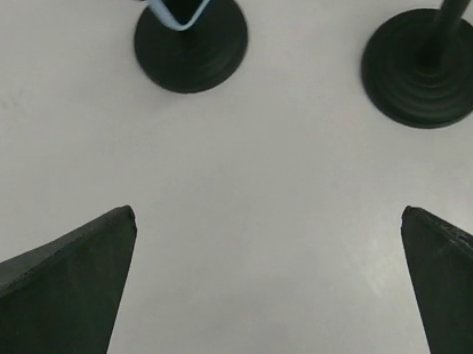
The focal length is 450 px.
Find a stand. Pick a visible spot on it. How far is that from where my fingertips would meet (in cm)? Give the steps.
Where the fingertips would meet: at (267, 217), depth ≈ 14.9 cm
Stand: at (192, 61), depth ≈ 41.3 cm
Ahead = object depth − fingertip depth = 41.3 − 14.9 = 26.4 cm
Right of the fingertips ≈ -7.2 cm
Down from the fingertips ≈ -11.4 cm
Straight-line distance = √(ahead² + right² + down²) = √(26.4² + (-7.2)² + (-11.4)²) = 29.6 cm
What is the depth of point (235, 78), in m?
0.421
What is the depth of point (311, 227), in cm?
37.7
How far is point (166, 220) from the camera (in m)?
0.392
